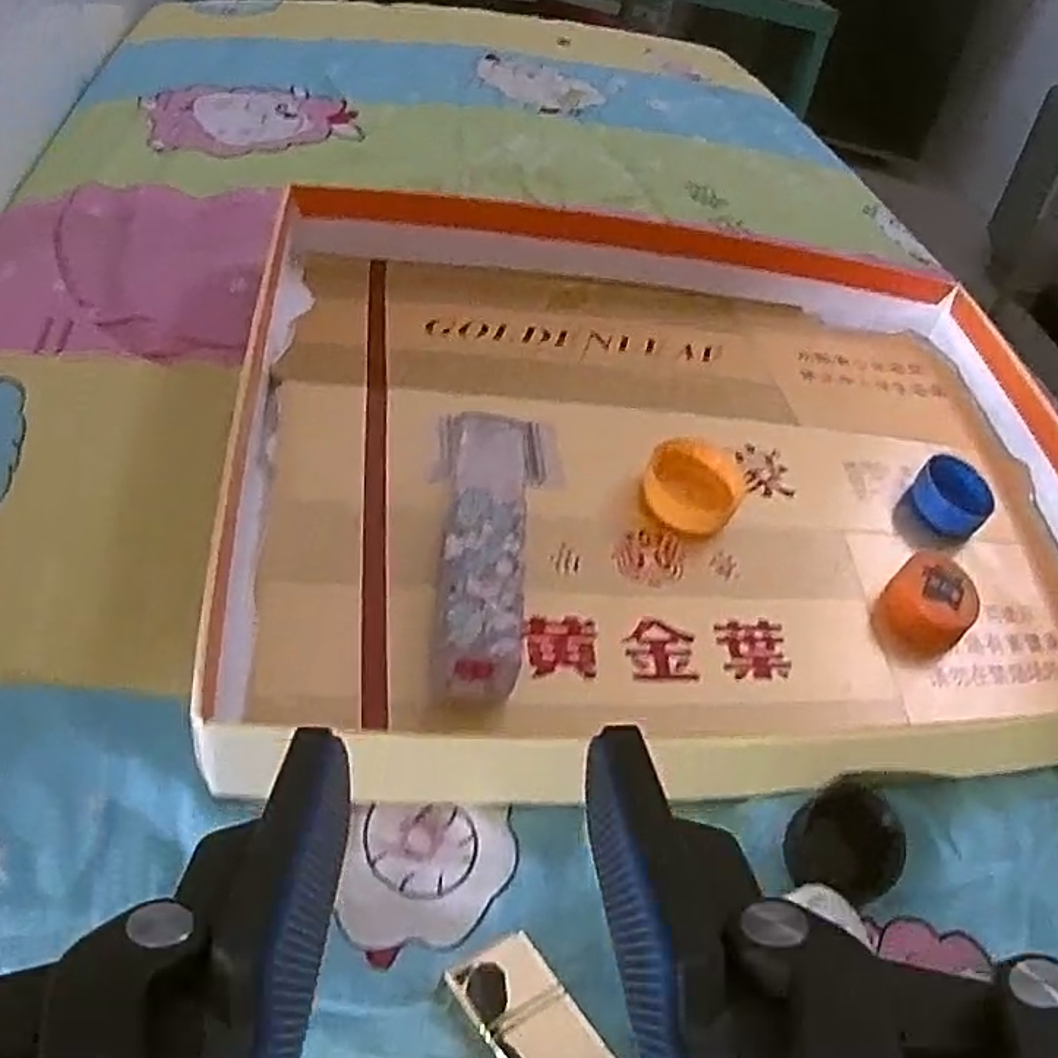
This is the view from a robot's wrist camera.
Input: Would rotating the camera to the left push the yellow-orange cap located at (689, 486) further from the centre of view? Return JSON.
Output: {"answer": "yes"}
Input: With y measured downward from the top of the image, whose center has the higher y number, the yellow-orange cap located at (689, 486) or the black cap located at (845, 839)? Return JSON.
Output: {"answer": "the black cap"}
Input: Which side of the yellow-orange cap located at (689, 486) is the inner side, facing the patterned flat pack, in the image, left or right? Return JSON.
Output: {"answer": "left"}
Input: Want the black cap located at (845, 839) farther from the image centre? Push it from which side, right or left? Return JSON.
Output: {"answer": "left"}
